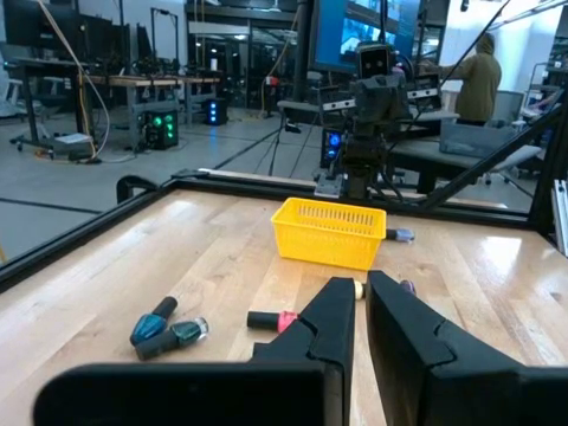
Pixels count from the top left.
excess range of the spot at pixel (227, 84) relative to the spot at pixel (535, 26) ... 1.2 m
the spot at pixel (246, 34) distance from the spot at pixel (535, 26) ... 3.2 m
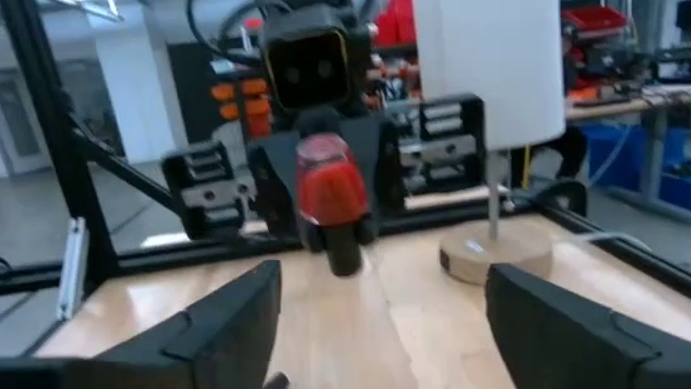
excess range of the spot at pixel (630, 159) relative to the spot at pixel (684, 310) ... 2.5 m
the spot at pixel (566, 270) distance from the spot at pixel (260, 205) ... 0.4 m
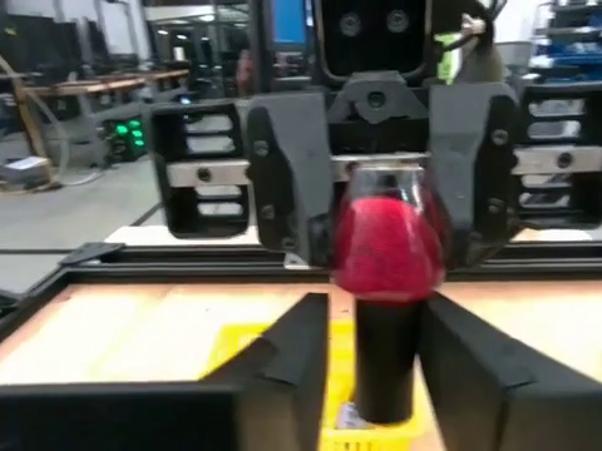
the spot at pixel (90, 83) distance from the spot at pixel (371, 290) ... 4.9 m
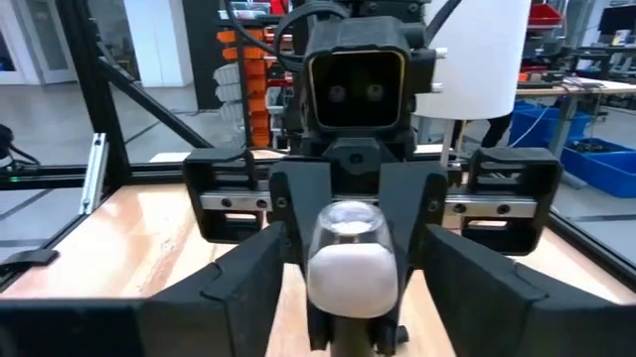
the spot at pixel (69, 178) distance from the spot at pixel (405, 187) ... 0.7 m
